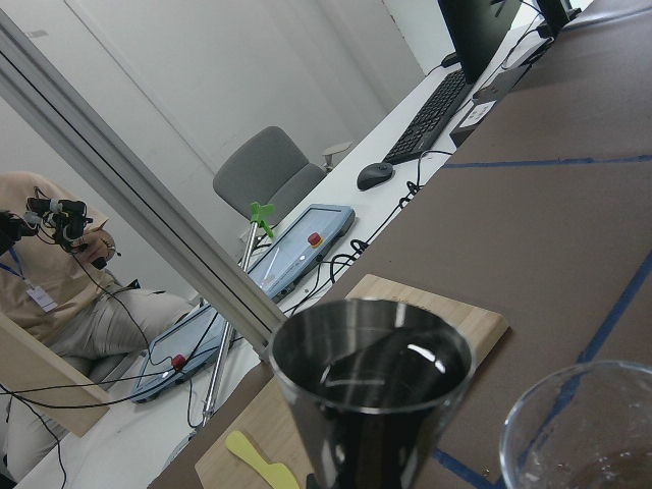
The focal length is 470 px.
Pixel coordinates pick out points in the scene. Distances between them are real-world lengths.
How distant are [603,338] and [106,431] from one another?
1.065 meters

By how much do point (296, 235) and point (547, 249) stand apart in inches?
29.53

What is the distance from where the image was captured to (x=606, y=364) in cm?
15.9

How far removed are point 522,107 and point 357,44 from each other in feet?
6.197

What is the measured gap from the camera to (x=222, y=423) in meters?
0.626

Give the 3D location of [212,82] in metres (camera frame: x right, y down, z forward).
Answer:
(-0.615, -0.890, 2.553)

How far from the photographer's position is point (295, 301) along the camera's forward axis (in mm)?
981

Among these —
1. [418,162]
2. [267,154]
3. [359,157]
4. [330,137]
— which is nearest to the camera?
[418,162]

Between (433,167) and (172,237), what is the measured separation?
26.52 inches

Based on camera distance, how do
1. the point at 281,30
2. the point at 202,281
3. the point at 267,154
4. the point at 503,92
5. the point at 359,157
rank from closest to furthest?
the point at 202,281
the point at 503,92
the point at 359,157
the point at 267,154
the point at 281,30

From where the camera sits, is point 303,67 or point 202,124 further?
point 303,67

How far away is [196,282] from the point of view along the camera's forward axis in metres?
0.605

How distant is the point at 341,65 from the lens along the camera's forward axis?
264.1 cm

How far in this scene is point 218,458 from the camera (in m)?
0.552

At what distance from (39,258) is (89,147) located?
1.168 metres

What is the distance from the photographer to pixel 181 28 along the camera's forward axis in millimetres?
2452

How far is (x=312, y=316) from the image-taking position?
24.7cm

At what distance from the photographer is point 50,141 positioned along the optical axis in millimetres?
515

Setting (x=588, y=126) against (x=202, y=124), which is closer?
(x=588, y=126)

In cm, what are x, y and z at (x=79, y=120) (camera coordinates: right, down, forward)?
(-27.4, -14.1, 52.6)

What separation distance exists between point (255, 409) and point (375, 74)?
90.50 inches

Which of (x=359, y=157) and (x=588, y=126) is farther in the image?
(x=359, y=157)

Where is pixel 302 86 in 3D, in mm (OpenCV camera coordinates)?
(-145, -953, 2804)
